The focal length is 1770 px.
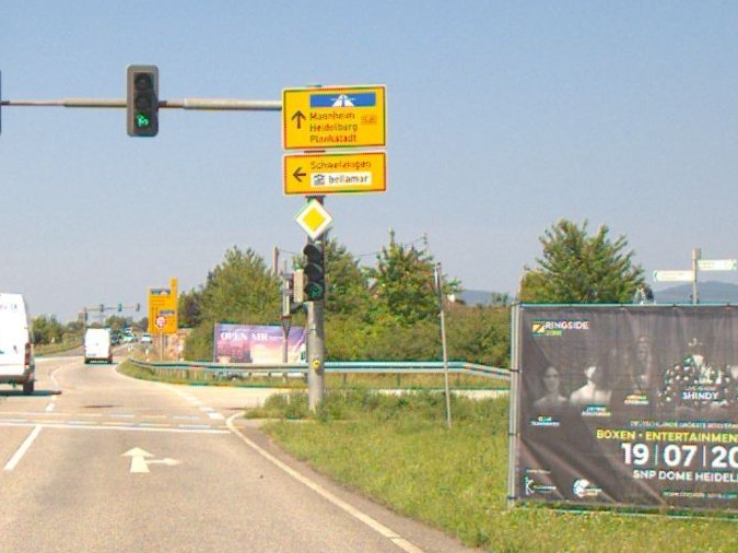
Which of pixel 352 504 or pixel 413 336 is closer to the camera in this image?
pixel 352 504

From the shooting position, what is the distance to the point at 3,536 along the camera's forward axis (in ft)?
46.6

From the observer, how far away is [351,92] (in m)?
36.0

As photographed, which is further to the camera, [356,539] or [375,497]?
[375,497]

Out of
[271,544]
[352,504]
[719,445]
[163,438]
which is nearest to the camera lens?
[271,544]

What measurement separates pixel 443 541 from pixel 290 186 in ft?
72.1

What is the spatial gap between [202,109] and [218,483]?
17.1 meters

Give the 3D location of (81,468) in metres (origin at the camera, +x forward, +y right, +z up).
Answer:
(22.11, -3.64, -2.32)

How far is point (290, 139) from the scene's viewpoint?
36089 mm

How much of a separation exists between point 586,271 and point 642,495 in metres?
52.7

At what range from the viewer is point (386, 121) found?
117 feet

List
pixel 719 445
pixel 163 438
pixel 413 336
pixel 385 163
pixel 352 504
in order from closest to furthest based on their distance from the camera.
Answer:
pixel 719 445
pixel 352 504
pixel 163 438
pixel 385 163
pixel 413 336

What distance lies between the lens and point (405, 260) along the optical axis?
7586cm

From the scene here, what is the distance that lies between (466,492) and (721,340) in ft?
10.2

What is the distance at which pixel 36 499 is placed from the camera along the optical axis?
17.6 metres

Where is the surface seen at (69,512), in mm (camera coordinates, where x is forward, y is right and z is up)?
(16583, -2844, -2135)

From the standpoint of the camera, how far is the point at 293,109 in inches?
1420

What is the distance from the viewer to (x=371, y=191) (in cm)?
3599

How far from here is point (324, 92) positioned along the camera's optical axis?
36.1 m

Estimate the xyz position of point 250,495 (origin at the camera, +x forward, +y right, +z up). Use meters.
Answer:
(18.71, -1.26, -2.23)

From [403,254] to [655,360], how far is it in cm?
6056

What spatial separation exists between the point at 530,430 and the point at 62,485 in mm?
5640

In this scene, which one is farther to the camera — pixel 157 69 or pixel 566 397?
pixel 157 69
